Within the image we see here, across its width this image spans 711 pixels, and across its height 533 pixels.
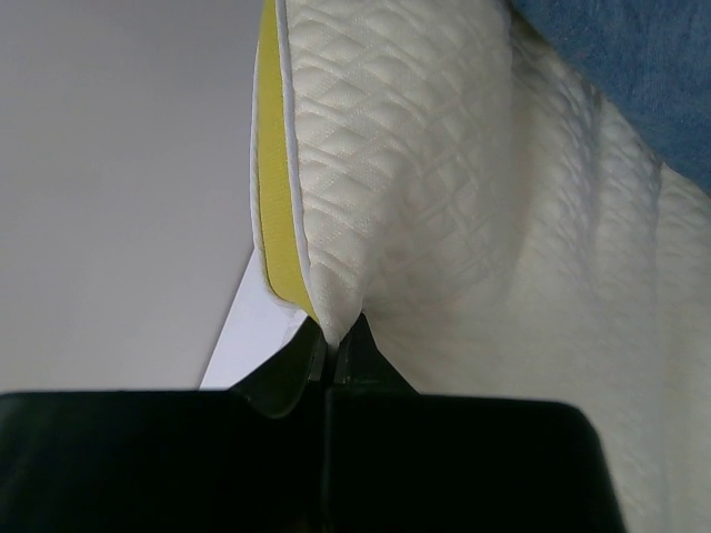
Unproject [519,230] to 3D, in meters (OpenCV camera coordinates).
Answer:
(0.069, -0.017, 0.183)

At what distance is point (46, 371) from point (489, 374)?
0.515m

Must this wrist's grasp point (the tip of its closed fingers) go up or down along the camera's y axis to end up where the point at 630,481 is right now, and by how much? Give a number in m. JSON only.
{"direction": "down", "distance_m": 0.087}

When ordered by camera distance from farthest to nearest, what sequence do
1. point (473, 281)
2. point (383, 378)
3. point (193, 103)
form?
point (193, 103) → point (473, 281) → point (383, 378)

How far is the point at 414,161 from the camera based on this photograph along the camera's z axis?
0.441 ft

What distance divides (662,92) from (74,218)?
1.607 ft

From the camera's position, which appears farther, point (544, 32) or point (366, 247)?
point (544, 32)

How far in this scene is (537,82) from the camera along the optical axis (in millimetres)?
191

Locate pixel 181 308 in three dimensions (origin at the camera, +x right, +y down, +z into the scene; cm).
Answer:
(-23.0, 5.0, 57.6)

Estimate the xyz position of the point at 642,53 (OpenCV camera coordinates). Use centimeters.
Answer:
(11.8, -8.9, 17.7)

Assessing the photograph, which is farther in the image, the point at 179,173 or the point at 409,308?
the point at 179,173

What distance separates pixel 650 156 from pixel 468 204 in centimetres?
13.9

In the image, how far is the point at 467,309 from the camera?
162mm

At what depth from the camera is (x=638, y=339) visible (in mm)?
216

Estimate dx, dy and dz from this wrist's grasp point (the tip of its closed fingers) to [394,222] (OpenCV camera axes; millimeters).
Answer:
(18, -31, -18)

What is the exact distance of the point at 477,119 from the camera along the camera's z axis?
152 mm

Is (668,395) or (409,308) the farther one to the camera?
(668,395)

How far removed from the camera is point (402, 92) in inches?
5.19

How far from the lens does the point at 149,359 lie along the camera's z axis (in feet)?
1.889

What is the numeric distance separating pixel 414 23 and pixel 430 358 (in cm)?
11.0

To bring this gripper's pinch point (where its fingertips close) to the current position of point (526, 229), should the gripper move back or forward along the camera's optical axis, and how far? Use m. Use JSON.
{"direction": "forward", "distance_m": 0.036}

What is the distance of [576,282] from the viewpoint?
196 mm

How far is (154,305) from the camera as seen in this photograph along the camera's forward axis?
1.794 ft

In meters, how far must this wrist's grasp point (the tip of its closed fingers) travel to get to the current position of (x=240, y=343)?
0.481

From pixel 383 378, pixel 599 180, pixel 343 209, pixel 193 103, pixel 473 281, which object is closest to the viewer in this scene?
pixel 383 378

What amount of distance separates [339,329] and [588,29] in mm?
153

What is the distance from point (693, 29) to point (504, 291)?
0.138m
